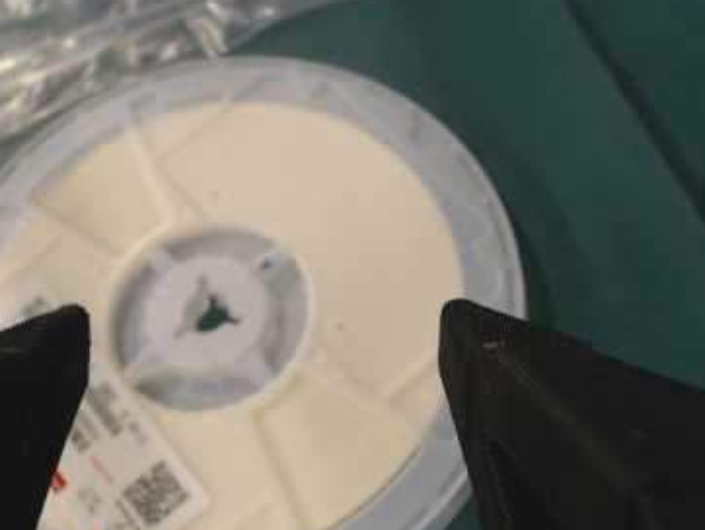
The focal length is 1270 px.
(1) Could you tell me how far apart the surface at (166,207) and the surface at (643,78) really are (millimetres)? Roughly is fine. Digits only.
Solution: 146
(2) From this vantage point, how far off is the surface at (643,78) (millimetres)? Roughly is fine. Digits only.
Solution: 377
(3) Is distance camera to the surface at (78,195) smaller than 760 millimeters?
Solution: Yep
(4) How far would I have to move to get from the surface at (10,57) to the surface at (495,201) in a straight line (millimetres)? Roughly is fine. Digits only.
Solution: 174
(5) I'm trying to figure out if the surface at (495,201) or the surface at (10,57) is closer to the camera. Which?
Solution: surface at (495,201)
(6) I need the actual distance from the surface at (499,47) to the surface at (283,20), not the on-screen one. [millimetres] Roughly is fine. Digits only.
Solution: 70
